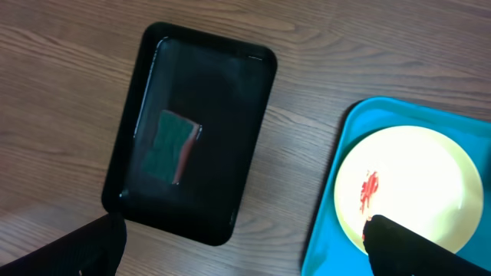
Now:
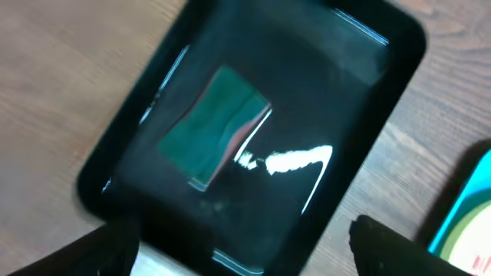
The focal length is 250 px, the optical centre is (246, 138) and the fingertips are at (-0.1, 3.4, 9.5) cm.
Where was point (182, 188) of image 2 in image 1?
[164, 187]
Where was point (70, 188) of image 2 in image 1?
[100, 204]
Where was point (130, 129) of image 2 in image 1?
[124, 161]
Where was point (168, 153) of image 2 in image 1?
[146, 170]
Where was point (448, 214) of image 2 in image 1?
[334, 160]
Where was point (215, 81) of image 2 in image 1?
[160, 121]
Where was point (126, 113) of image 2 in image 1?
[117, 153]
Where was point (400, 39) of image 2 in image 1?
[268, 58]
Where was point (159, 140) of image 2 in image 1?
[141, 163]
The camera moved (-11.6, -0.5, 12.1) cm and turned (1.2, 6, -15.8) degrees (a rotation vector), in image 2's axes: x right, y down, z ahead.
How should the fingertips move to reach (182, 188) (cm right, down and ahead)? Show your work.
Same point in image 1: (164, 187)
Lens distortion: small
Without the rotation = (164, 187) rotated by (-1.2, -6, 15.8) degrees = (122, 166)
Disparity in x = 122 - 182 = -60 px
Pixels from centre = 122 - 246 = -124 px
Depth = (focal length · move right - pixels from centre · move ahead) / disparity = (250 · (-11.6) - (-124) · 12.1) / (-60) = (-2900 - (-1500.4)) / (-60) = -1399.6 / (-60) = 23.3 cm
Right of the camera = (x - centre x) · depth / focal length = (182 - 246) · 23.3 / 250 = -6.0 cm
Down from the camera = (y - centre y) · depth / focal length = (188 - 138) · 23.3 / 250 = 4.7 cm
From the fingertips = (right, down, depth) - fingertips = (-6.0, 4.7, 23.3) - (-0.1, 3.4, 9.5) = (-5.9, 1.3, 13.8) cm
Between the fingers? no
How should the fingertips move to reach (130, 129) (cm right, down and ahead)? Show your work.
Same point in image 1: (124, 161)
Lens distortion: small
Without the rotation = (124, 161) rotated by (-1.2, -6, 15.8) degrees = (87, 128)
Disparity in x = 87 - 130 = -43 px
Pixels from centre = 87 - 246 = -159 px
Depth = (focal length · move right - pixels from centre · move ahead) / disparity = (250 · (-11.6) - (-159) · 12.1) / (-43) = (-2900 - (-1923.9)) / (-43) = -976.1 / (-43) = 22.7 cm
Right of the camera = (x - centre x) · depth / focal length = (130 - 246) · 22.7 / 250 = -10.5 cm
Down from the camera = (y - centre y) · depth / focal length = (129 - 138) · 22.7 / 250 = -0.8 cm
From the fingertips = (right, down, depth) - fingertips = (-10.5, -0.8, 22.7) - (-0.1, 3.4, 9.5) = (-10.4, -4.2, 13.2) cm
Between the fingers? no
